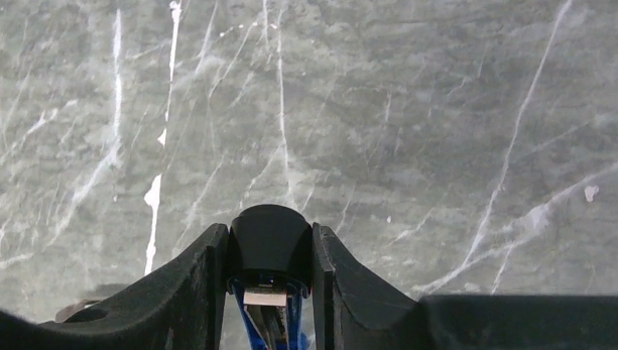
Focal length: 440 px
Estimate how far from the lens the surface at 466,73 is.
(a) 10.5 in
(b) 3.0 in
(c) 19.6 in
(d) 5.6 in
a

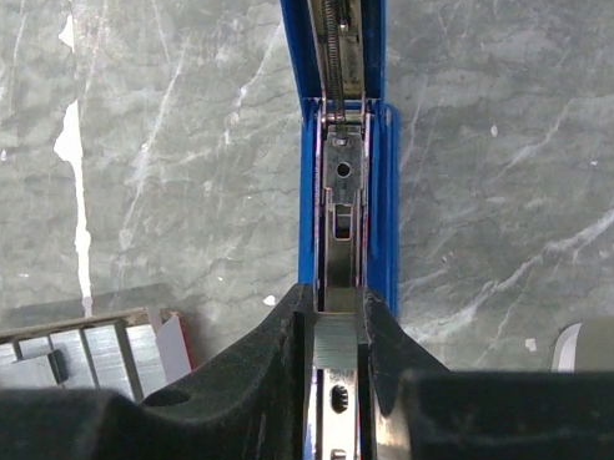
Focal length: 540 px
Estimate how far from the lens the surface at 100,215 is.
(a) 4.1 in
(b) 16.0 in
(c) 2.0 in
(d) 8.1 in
d

